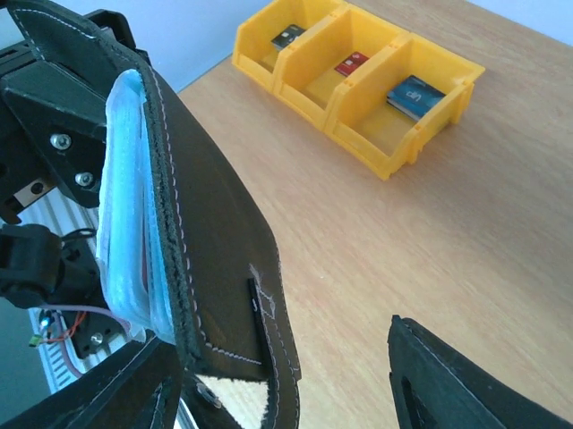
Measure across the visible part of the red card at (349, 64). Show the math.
Actual size ≈ 5.1 cm
Edges: (340, 73), (362, 54)
Apparent size = √((362 - 340)² + (73 - 54)²) = 29 px
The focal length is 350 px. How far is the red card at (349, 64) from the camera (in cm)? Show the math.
Distance = focal length × actual size / apparent size = 350 × 5.1 / 29 = 61.6 cm
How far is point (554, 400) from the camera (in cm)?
33.9
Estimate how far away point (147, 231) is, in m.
0.075
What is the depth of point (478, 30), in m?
0.564
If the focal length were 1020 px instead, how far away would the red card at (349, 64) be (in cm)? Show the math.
Distance = focal length × actual size / apparent size = 1020 × 5.1 / 29 = 179.4 cm
